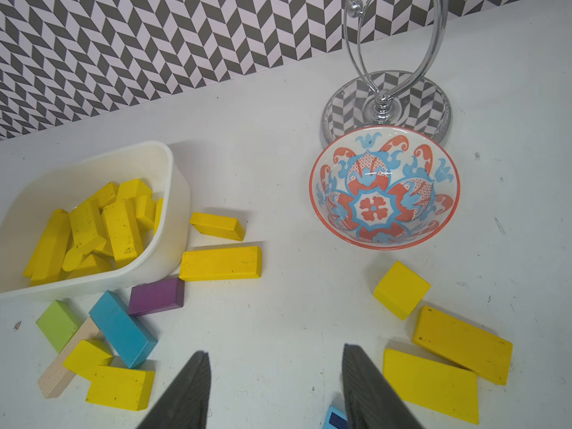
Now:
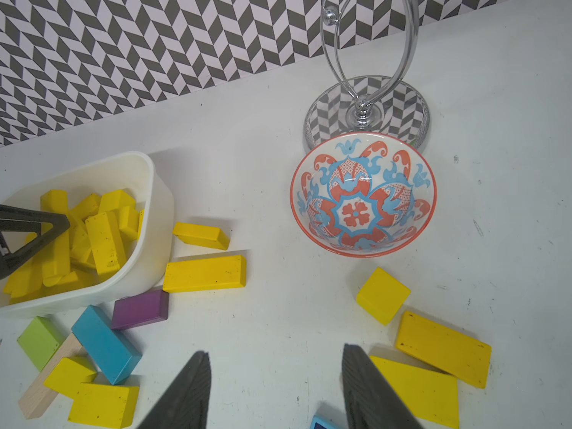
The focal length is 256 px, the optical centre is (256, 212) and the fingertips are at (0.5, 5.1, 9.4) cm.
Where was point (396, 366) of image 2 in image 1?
[414, 360]
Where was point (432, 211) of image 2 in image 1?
[455, 205]
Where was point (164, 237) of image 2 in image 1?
[181, 227]
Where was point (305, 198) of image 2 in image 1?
[324, 191]
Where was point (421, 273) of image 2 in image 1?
[440, 269]
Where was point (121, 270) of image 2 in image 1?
[139, 258]
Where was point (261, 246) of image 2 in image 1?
[278, 238]
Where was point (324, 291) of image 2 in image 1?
[341, 284]
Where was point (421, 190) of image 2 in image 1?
[443, 185]
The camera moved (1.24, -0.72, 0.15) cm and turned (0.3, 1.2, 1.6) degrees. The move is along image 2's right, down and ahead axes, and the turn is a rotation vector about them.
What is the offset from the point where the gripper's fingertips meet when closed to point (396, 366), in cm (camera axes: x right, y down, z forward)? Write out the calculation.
Same point in image 1: (414, 360)
Lens distortion: small
Without the rotation = (414, 360) rotated by (-0.3, -1.2, -1.6) degrees = (411, 356)
Parallax in x = 411 - 396 = 15 px
Pixels from centre = 411 - 256 = 155 px
Depth = (focal length × move right - pixels from centre × move ahead) / parallax = (256 × 1.24 - 155 × 0.15) / 15 = (317.44 - 23.25) / 15 = 294.19 / 15 = 19.6 cm
Right of the camera ≈ 10.6 cm
Down from the camera ≈ 11.0 cm
Offset = (right, down, depth) - fingertips = (10.6, 11.0, 19.6) - (0.5, 5.1, 9.4) = (10.1, 5.9, 10.2) cm
Between the fingers? no
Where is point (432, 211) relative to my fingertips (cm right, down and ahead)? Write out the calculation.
Same point in image 1: (455, 205)
Lens distortion: small
Without the rotation = (455, 205) rotated by (-0.3, -1.2, -1.6) degrees = (446, 201)
Parallax in x = 446 - 432 = 14 px
Pixels from centre = 446 - 256 = 190 px
Depth = (focal length × move right - pixels from centre × move ahead) / parallax = (256 × 1.24 - 190 × 0.15) / 14 = (317.44 - 28.5) / 14 = 288.94 / 14 = 20.6 cm
Right of the camera ≈ 14.0 cm
Down from the camera ≈ -0.1 cm
Offset = (right, down, depth) - fingertips = (14.0, -0.1, 20.6) - (0.5, 5.1, 9.4) = (13.5, -5.2, 11.2) cm
Between the fingers? no
